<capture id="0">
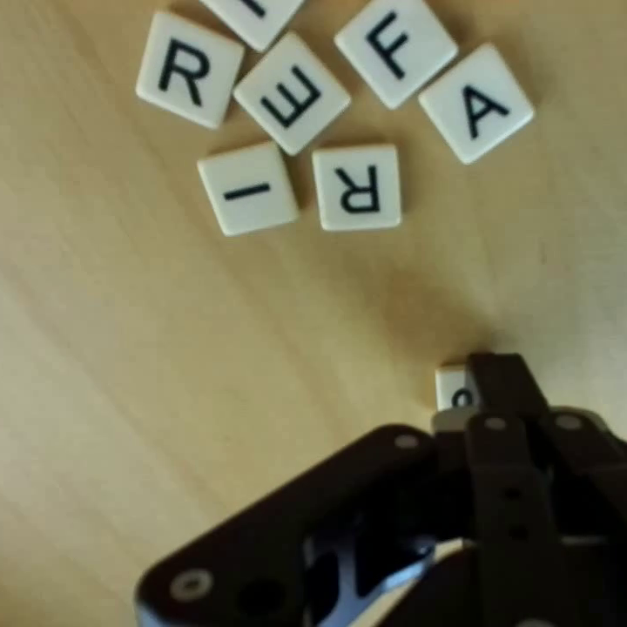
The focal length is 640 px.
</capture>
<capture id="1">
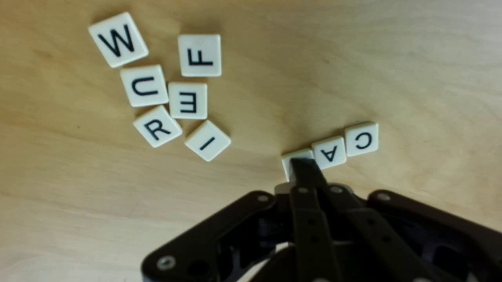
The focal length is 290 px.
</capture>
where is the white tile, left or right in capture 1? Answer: left
